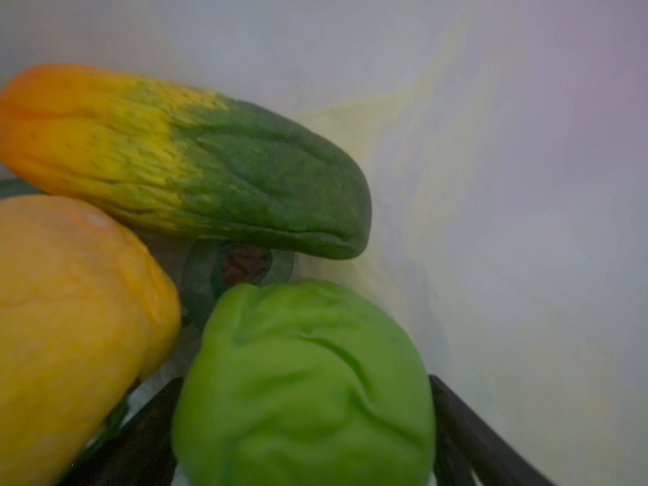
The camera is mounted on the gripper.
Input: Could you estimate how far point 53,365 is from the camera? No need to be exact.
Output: About 0.05 m from the camera.
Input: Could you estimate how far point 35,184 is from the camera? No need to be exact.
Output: About 0.07 m from the camera.
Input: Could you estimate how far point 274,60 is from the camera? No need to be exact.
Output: About 0.15 m from the camera.
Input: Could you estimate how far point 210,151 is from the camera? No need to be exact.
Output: About 0.09 m from the camera.
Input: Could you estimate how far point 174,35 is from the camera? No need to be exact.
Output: About 0.13 m from the camera.
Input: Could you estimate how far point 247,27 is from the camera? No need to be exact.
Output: About 0.14 m from the camera.
